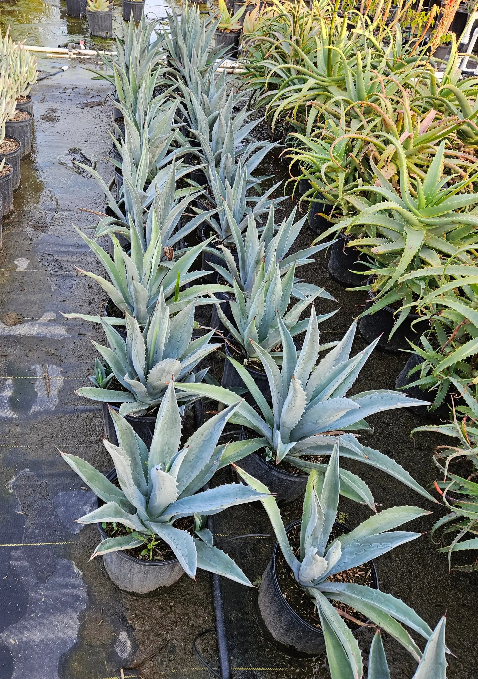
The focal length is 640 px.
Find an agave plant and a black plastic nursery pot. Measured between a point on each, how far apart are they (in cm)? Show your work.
Agave plant: at (314, 407), depth ≈ 149.0 cm
Black plastic nursery pot: at (287, 617), depth ≈ 139.6 cm
Offset in the image plane ≈ 45.4 cm
Depth offset = 149.0 - 139.6 = 9.4 cm
Total distance = √(offset in the image plane² + depth offset²) = √(45.4² + 9.4²) = 46.4 cm
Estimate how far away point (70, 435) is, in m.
1.875
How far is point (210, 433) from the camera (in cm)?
137.6
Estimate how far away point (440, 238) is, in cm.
208.3
